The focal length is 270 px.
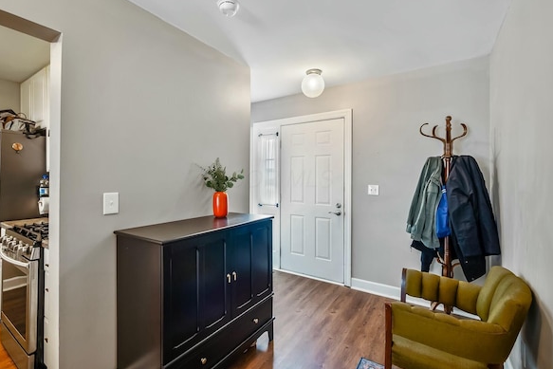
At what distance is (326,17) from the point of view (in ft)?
6.19

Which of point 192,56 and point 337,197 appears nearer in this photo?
point 192,56

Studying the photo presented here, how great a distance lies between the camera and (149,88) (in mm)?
1822

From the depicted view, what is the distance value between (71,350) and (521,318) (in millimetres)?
2229

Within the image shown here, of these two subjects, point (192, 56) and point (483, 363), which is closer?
point (483, 363)

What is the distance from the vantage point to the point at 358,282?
322cm

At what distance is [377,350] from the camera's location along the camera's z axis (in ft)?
6.95

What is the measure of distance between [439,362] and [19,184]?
10.8ft

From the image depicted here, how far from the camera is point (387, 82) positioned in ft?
9.83

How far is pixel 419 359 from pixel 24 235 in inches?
98.6

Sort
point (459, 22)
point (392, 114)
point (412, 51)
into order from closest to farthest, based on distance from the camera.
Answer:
point (459, 22), point (412, 51), point (392, 114)

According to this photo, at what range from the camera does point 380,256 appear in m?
3.07

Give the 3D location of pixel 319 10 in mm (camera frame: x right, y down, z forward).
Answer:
(286, -1171, 1811)

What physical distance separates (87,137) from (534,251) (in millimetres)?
2401

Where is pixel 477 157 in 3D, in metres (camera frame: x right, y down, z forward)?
(1.87, -0.25, 2.56)

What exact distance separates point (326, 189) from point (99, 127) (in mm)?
2509

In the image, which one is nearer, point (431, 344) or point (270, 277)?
point (431, 344)

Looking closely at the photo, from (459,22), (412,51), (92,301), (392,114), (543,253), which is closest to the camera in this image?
(543,253)

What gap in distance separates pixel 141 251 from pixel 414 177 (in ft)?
8.54

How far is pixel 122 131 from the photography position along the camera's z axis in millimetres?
1686

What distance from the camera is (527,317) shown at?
1417 millimetres

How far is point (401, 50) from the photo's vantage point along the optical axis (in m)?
2.42

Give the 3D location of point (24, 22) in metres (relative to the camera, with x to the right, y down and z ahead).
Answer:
(-1.24, -0.80, 1.30)
